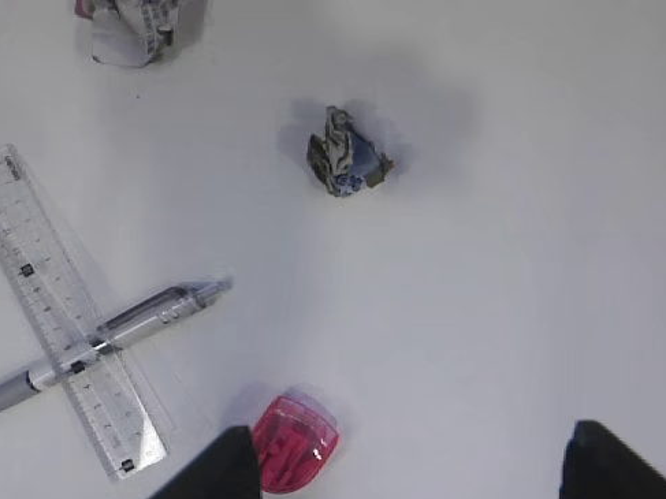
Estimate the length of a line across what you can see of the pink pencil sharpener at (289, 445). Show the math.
Actual size: about 3.8 cm
Endpoints: (258, 420), (322, 471)
Size in the image = sqrt((322 - 258)^2 + (471 - 420)^2) = 82 px
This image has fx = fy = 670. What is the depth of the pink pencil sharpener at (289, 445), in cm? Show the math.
Depth = focal length * actual size / size in the image = 670 * 3.8 / 82 = 31.0 cm
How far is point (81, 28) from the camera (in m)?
0.31
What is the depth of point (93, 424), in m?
0.32
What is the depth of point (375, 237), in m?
0.32
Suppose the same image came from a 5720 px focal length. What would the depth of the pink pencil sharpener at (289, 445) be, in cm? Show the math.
Depth = focal length * actual size / size in the image = 5720 * 3.8 / 82 = 265.1 cm
